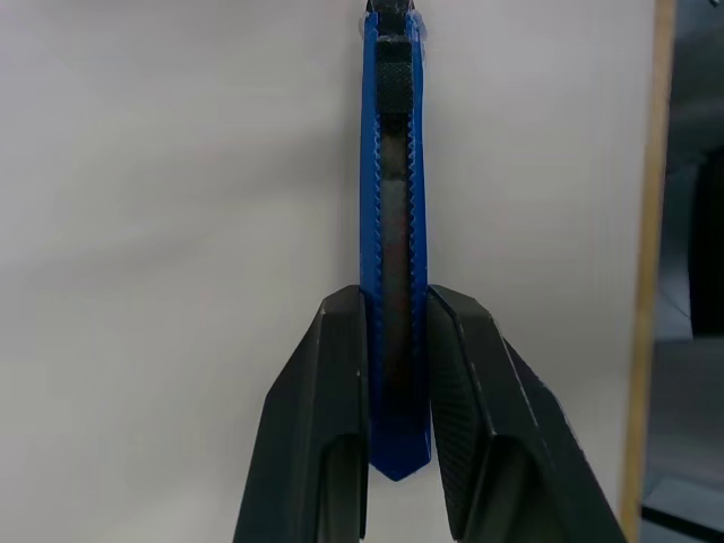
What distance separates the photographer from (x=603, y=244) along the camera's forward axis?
101 mm

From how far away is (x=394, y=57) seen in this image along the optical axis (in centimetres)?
10.0

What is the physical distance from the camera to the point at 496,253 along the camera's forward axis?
97mm

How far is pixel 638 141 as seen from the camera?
10.6cm

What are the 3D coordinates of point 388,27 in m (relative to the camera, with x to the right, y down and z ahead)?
(0.006, -0.057, 0.102)

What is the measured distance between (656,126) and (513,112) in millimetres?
33

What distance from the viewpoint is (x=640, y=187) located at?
10.4cm

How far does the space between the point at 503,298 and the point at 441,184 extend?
0.094 feet

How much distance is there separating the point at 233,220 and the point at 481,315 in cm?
6.1

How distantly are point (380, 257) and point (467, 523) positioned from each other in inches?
2.01

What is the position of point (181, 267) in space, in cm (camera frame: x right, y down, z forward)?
(-4.3, -0.1, 10.5)

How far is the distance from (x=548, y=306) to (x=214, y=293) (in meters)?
0.074

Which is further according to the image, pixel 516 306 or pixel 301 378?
pixel 516 306

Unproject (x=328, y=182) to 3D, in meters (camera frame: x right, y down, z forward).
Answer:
(-0.008, -0.021, 0.104)

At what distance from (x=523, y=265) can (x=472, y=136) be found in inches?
1.27

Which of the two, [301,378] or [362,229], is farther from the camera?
[362,229]

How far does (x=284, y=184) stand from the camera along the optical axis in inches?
4.16

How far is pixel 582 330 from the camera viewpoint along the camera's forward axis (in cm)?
9.6

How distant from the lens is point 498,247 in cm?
9.8

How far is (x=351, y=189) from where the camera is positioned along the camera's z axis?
0.340 feet
